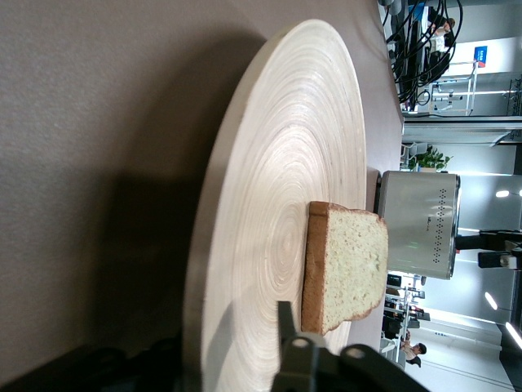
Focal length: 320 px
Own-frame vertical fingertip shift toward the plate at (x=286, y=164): Up.
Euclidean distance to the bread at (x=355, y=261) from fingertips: 6.8 inches.
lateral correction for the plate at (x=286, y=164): Right.
